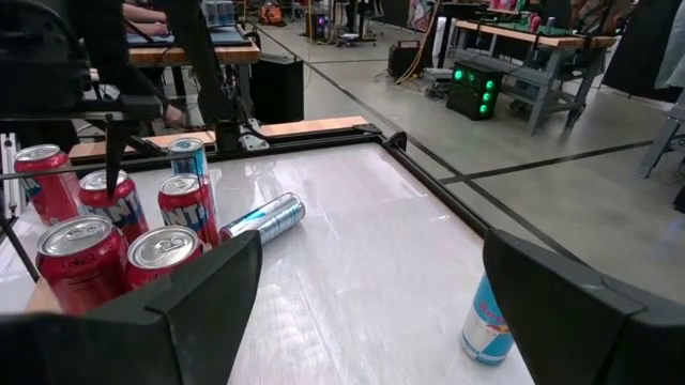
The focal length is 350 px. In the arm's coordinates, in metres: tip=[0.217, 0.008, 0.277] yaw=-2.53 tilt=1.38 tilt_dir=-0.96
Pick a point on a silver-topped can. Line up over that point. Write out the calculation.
Silver-topped can: pixel (167, 246)
Going straight down, the gripper lands: below the picture
Gap right in the picture ≈ -0.156 m
Gap up in the picture ≈ 0.139 m
Picture right, in the arm's axes = (cos(yaw), sin(yaw)) = (cos(-2.53), sin(-2.53)) = (-0.819, -0.574)
Picture up, in the arm's axes = (-sin(yaw), cos(yaw)) = (0.574, -0.819)
Move = gap right × picture right + gap up × picture up = -0.156 × (-0.819, -0.574) + 0.139 × (0.574, -0.819) = (0.208, -0.024) m
New position = tip + move = (0.217, 0.008) + (0.208, -0.024) = (0.425, -0.016) m
Distance to move = √(0.208² + (-0.024)²) = 0.209 m
Lined up before the move (within 0.02 m)? 0.209 ≥ 0.02, so no
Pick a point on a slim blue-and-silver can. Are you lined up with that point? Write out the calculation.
Slim blue-and-silver can: pixel (486, 336)
Going straight down, the gripper lands: below the picture
Gap right in the picture ≈ 0.145 m
Gap up in the picture ≈ 0.149 m
Picture right, in the arm's axes = (cos(yaw), sin(yaw)) = (cos(-2.53), sin(-2.53)) = (-0.819, -0.574)
Picture up, in the arm's axes = (-sin(yaw), cos(yaw)) = (0.574, -0.819)
Move = gap right × picture right + gap up × picture up = 0.145 × (-0.819, -0.574) + 0.149 × (0.574, -0.819) = (-0.033, -0.205) m
New position = tip + move = (0.217, 0.008) + (-0.033, -0.205) = (0.184, -0.197) m
Distance to move = √((-0.033)² + (-0.205)²) = 0.208 m
Lined up (within 0.02 m)? 0.208 ≥ 0.02, so no
